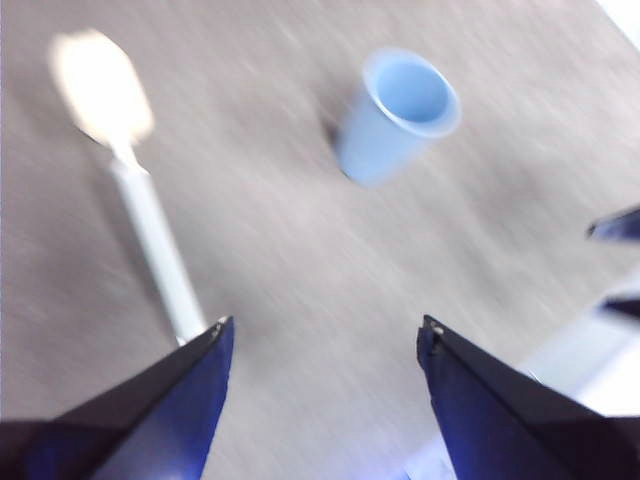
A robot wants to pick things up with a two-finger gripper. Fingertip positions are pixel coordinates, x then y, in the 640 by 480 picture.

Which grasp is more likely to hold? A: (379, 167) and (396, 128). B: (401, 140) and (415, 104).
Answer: A

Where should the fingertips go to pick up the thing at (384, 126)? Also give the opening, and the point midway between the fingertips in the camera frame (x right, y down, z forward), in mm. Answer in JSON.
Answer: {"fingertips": [[351, 94], [436, 150]], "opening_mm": 90, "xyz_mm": [59, -105, 403]}

